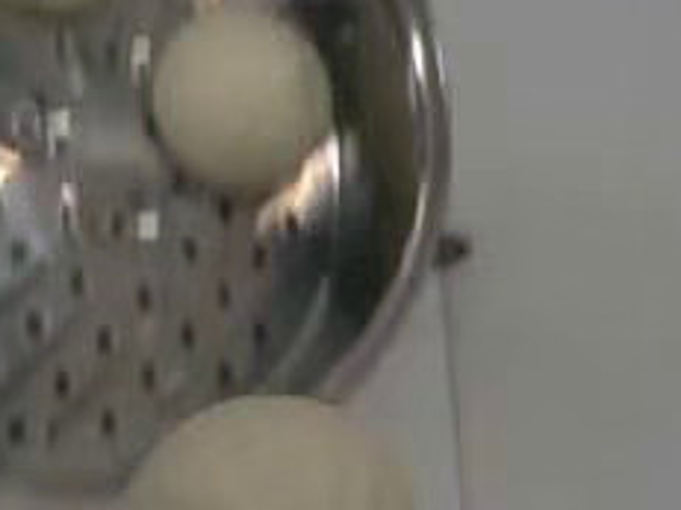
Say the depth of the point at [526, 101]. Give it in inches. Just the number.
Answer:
28.1
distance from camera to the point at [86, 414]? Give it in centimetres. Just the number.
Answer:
35.3
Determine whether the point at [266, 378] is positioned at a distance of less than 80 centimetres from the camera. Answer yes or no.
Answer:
Yes
